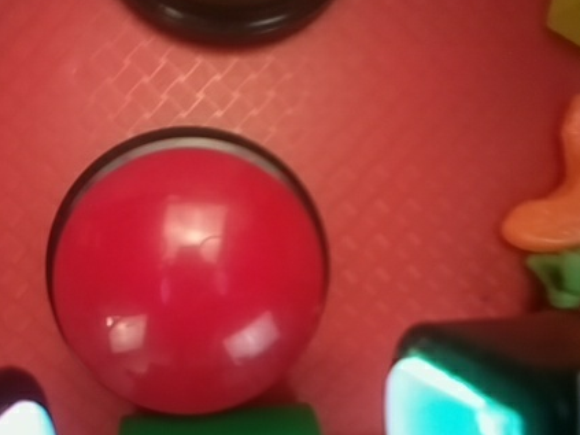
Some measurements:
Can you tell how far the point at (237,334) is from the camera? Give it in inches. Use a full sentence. The distance between the lens and the point at (237,334) is 4.4 in.
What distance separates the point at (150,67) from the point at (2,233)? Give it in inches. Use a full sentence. A string stretched from the point at (150,67) to the point at (2,233) would measure 2.8 in.
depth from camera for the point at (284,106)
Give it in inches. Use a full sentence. The depth at the point at (284,106) is 5.9 in.
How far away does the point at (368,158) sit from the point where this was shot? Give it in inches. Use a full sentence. Looking through the camera, the point at (368,158) is about 6.2 in away.
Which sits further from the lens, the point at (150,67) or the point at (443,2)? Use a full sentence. Of the point at (443,2) and the point at (150,67), the one farther from the camera is the point at (443,2).
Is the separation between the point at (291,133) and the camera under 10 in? yes
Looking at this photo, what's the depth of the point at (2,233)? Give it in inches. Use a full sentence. The distance from the camera to the point at (2,233) is 5.2 in.
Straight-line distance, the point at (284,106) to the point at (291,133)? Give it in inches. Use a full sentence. distance from the point at (284,106) to the point at (291,133) is roughly 0.4 in
